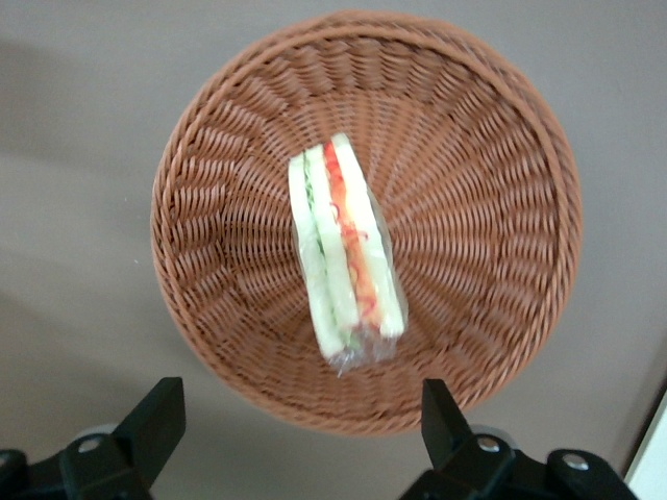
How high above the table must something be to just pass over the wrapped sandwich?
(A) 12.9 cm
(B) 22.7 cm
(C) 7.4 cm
(A) 12.9 cm

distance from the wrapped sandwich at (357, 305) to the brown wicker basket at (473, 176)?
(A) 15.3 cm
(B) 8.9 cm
(A) 15.3 cm

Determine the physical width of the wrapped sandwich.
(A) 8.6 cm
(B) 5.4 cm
(B) 5.4 cm

